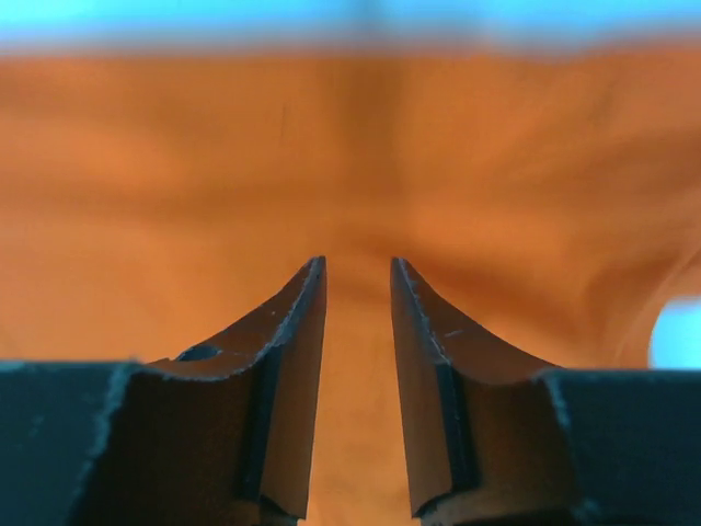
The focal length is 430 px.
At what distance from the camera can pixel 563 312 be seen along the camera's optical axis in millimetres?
218

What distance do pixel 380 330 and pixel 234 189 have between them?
113 millimetres

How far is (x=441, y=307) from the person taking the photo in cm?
10.0

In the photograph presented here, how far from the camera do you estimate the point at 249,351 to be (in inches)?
2.92

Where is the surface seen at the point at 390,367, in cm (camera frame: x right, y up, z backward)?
(1.9, -7.1, -25.1)

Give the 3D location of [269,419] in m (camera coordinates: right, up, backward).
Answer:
(-0.014, -0.027, -0.065)

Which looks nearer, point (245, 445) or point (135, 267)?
point (245, 445)

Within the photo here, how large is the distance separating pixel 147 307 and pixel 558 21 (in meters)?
0.264

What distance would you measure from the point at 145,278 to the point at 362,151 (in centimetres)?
15.0

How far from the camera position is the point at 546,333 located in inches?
8.78

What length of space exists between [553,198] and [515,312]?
0.206 ft

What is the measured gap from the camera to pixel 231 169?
0.701ft

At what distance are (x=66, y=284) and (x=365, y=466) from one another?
229 mm

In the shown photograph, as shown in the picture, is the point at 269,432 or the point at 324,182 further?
the point at 324,182

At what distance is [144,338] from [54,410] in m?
0.256

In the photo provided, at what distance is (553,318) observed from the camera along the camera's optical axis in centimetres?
22.0

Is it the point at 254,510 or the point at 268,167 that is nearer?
the point at 254,510

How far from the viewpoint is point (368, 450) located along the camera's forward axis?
0.279m

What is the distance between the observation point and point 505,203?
20.4 centimetres

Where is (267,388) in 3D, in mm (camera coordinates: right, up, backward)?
(-15, -22, -67)

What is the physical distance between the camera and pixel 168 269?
0.240 meters
